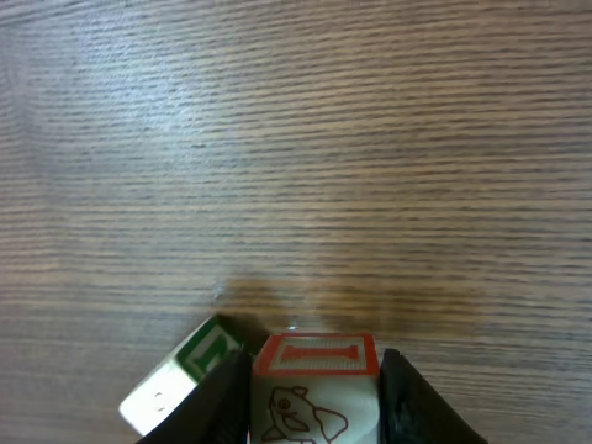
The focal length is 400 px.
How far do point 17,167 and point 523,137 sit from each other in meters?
0.170

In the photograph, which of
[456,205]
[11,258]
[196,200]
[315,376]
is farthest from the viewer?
[11,258]

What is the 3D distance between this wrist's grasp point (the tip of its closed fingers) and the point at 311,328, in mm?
44

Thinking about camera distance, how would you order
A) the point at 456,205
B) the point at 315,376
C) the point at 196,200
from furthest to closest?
the point at 196,200, the point at 456,205, the point at 315,376

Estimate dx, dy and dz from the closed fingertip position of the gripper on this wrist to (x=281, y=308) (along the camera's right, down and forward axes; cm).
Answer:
(-1.0, -0.4, 4.4)

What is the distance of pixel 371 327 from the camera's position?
0.133 m

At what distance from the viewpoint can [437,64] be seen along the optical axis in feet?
0.356

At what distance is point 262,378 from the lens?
8.7 centimetres

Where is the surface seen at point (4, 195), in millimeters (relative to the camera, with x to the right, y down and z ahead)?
(-110, -10, 155)

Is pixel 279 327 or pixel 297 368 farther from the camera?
pixel 279 327

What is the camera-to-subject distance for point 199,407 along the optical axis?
66 mm

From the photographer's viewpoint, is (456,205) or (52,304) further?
(52,304)

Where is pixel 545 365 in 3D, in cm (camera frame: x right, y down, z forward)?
(7.9, 4.6, 12.2)

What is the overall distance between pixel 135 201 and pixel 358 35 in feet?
0.301

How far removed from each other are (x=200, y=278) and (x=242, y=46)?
78 millimetres

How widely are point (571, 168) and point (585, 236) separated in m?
0.020

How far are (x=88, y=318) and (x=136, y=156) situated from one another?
70 mm

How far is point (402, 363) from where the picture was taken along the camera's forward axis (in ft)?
0.269

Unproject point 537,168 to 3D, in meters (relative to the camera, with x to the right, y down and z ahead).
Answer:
(0.068, -0.015, 0.109)

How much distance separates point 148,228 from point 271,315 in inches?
2.09

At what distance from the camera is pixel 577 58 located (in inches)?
3.93

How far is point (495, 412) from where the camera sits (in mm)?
130

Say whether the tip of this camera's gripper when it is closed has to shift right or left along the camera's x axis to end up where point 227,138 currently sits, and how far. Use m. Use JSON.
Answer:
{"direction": "left", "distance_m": 0.026}

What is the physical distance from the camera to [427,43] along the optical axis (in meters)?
0.108

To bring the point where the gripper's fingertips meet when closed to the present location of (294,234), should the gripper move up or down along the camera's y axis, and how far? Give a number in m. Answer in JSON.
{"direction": "up", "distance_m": 0.030}

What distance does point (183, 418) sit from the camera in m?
0.062

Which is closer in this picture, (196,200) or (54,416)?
(196,200)
